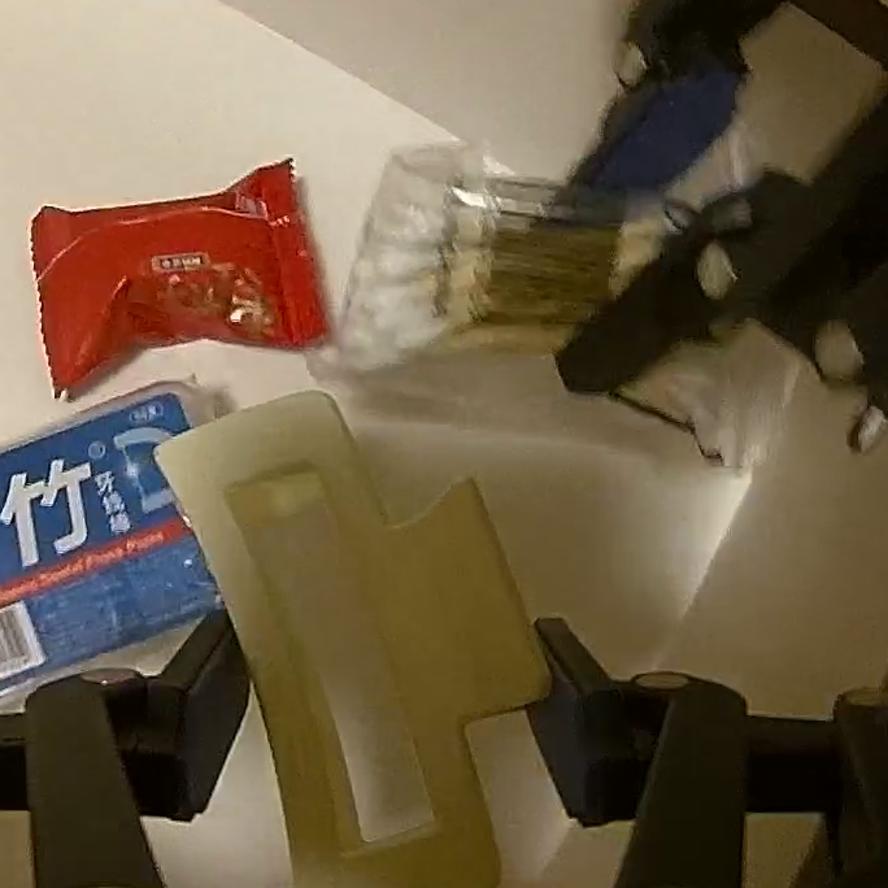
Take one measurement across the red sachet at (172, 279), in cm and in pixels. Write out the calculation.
Real size ≈ 6.9 cm
Edges: (38, 306), (313, 251)
Apparent size = √((313 - 38)² + (306 - 251)²) = 280 px
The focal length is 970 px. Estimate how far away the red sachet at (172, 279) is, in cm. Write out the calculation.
Depth = focal length · real size / apparent size = 970 · 6.9 / 280 = 23.9 cm
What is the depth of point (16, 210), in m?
0.249
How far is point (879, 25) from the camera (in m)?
0.166
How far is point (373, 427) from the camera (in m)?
0.242
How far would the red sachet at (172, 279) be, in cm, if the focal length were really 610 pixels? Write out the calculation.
Depth = focal length · real size / apparent size = 610 · 6.9 / 280 = 15.0 cm
